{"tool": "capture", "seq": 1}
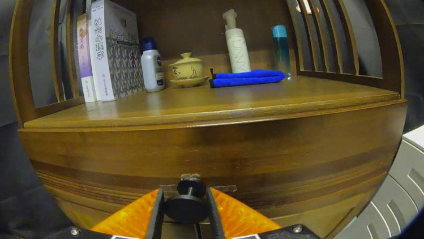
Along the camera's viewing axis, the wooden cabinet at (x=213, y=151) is six inches out.
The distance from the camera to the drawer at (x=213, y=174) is six inches.
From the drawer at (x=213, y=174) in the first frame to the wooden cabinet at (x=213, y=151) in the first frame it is one inch.
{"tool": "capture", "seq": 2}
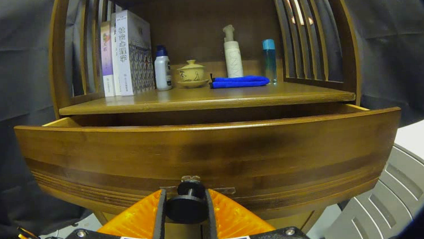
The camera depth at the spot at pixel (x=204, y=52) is twenty-two inches.
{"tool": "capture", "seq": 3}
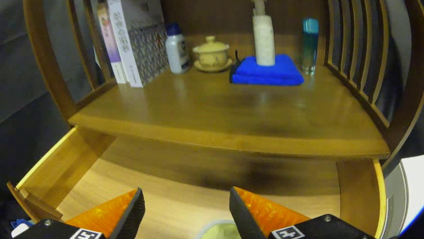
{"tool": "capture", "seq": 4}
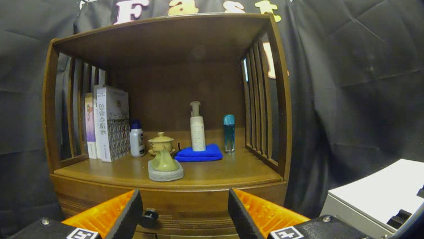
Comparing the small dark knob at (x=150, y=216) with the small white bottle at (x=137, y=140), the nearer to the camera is the small dark knob.
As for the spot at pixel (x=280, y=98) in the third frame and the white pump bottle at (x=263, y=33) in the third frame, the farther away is the white pump bottle at (x=263, y=33) in the third frame.
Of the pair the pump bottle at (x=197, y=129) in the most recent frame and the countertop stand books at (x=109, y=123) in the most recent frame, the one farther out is the pump bottle.
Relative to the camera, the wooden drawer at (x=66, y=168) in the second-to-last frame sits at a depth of ten inches.
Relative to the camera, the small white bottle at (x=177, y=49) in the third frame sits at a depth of fifteen inches.
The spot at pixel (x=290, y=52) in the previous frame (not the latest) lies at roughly seventeen inches from the camera.
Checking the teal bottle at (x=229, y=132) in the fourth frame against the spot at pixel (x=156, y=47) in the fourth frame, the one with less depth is the spot at pixel (x=156, y=47) in the fourth frame.
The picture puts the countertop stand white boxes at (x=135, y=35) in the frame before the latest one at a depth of twelve inches.
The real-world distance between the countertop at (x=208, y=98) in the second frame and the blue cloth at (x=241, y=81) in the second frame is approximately seven inches.
